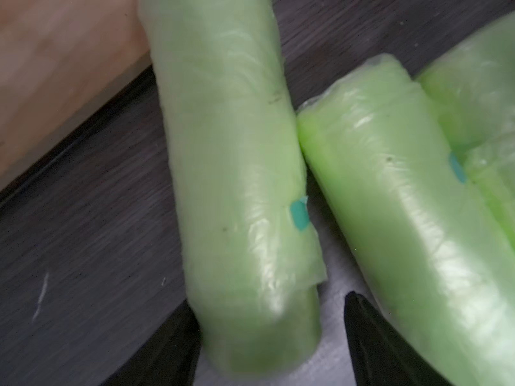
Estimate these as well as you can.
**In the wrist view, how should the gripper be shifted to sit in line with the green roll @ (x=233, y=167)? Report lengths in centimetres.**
1.2 centimetres left; 6.1 centimetres up

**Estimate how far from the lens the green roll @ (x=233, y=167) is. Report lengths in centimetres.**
7.0 centimetres

